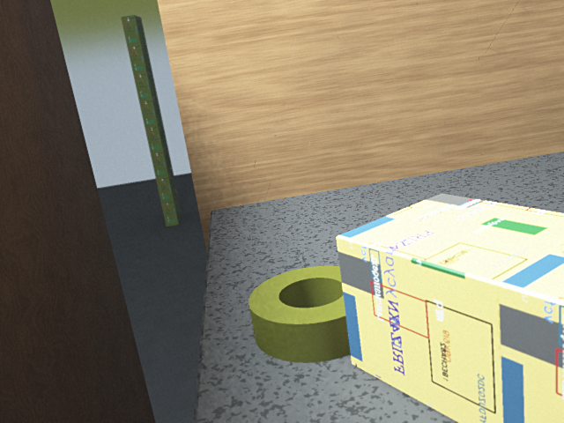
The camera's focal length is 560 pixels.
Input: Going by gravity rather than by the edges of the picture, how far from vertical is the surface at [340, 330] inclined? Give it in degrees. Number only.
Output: 0
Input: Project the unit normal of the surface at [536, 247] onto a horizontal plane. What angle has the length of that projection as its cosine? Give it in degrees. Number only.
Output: 90
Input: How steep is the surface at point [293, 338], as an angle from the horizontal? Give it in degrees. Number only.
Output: 90
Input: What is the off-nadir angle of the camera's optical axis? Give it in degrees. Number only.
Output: 73
